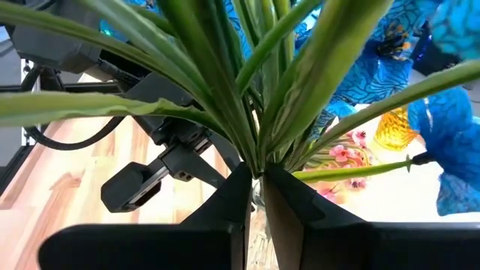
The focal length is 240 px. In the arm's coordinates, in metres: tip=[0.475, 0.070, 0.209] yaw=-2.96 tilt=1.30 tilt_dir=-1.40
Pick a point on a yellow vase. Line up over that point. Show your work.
Yellow vase: at (395, 135)
Spot straight below the gripper: (261, 174)
Offset right in the picture ≈ 0.283 m
Offset up in the picture ≈ 0.278 m
Picture right, in the arm's axes = (cos(yaw), sin(yaw)) = (cos(-2.96), sin(-2.96)) = (-0.984, -0.181)
Picture up, in the arm's axes = (-sin(yaw), cos(yaw)) = (0.181, -0.984)
Move = offset right × picture right + offset up × picture up = 0.283 × (-0.984, -0.181) + 0.278 × (0.181, -0.984) = (-0.228, -0.325) m
Target = tip + move = (0.475, 0.070) + (-0.228, -0.325) = (0.247, -0.255) m
Length of the move = √((-0.228)² + (-0.325)²) = 0.397 m
Lined up already (within 0.02 m)? 0.397 ≥ 0.02, so no
